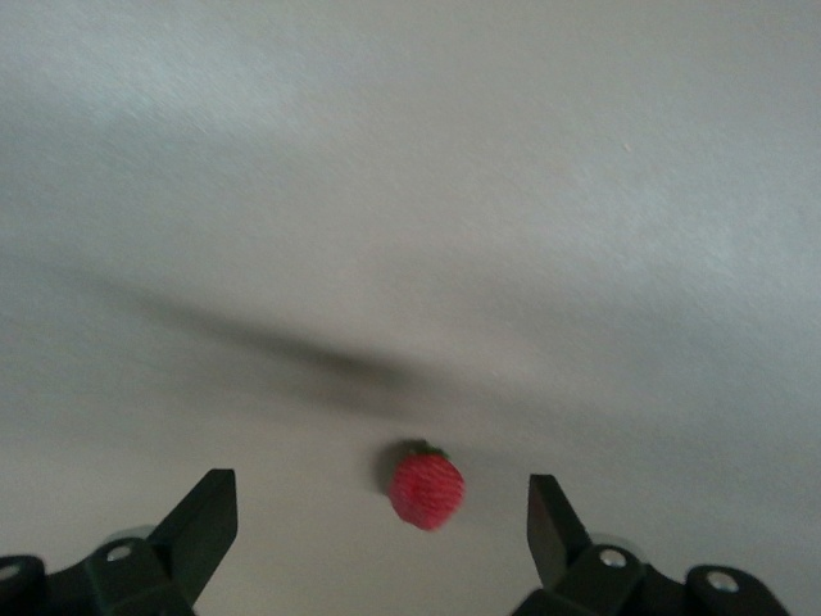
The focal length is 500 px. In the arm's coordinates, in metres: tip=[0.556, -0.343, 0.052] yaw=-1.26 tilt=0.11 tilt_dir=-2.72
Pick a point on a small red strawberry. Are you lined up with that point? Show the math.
Small red strawberry: at (426, 493)
Where the gripper would land: (389, 429)
Gap right in the picture ≈ 0.015 m
Gap up in the picture ≈ -0.021 m
Picture right, in the arm's axes = (cos(yaw), sin(yaw)) = (cos(-1.26), sin(-1.26)) = (0.306, -0.952)
Picture up, in the arm's axes = (-sin(yaw), cos(yaw)) = (0.952, 0.306)
Move = gap right · picture right + gap up · picture up = 0.015 · (0.306, -0.952) + (-0.021) · (0.952, 0.306) = (-0.015, -0.021) m
New position = tip + move = (0.556, -0.343) + (-0.015, -0.021) = (0.541, -0.364) m
Length of the move = √((-0.015)² + (-0.021)²) = 0.026 m
Lined up (within 0.02 m)? 0.026 ≥ 0.02, so no
